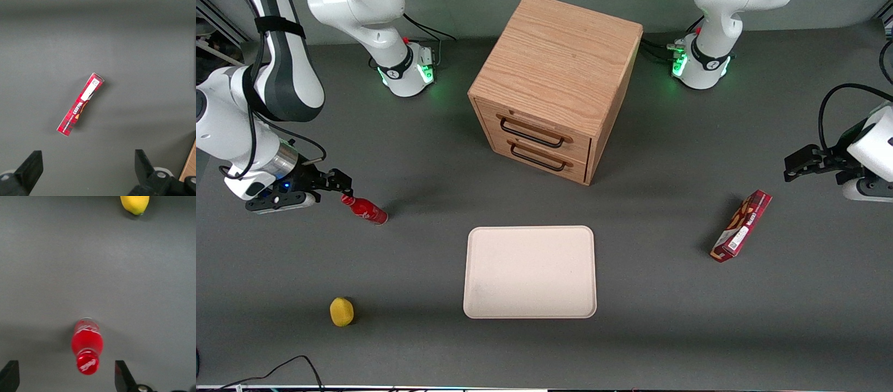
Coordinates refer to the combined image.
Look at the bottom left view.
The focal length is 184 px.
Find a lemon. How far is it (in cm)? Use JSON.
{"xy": [135, 200], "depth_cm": 33.7}
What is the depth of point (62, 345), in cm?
40.4
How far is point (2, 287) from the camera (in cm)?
39.9
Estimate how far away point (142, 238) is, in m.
0.383
